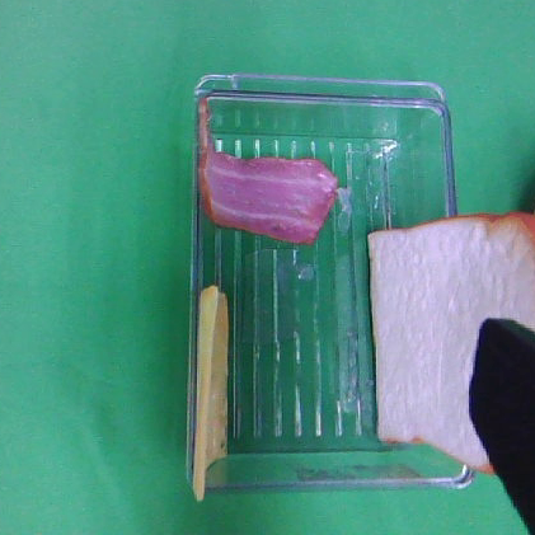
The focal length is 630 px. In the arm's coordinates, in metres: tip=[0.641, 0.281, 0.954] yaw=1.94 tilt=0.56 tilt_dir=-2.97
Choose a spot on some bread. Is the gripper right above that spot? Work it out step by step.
Bread: at (451, 273)
Where the gripper would land: (162, 335)
Offset right in the picture ~ 0.123 m
Offset up in the picture ~ 0.030 m
Picture right, in the arm's axes = (cos(yaw), sin(yaw)) = (cos(1.94), sin(1.94)) = (-0.361, 0.933)
Picture up, in the arm's axes = (-sin(yaw), cos(yaw)) = (-0.933, -0.361)
Move = offset right * picture right + offset up * picture up = 0.123 * (-0.361, 0.933) + 0.030 * (-0.933, -0.361) = (-0.072, 0.104) m
New position = tip + move = (0.641, 0.281) + (-0.072, 0.104) = (0.569, 0.385) m
Length of the move = sqrt((-0.072)**2 + 0.104**2) = 0.126 m
Lined up (within 0.02 m)? 0.126 >= 0.02, so no
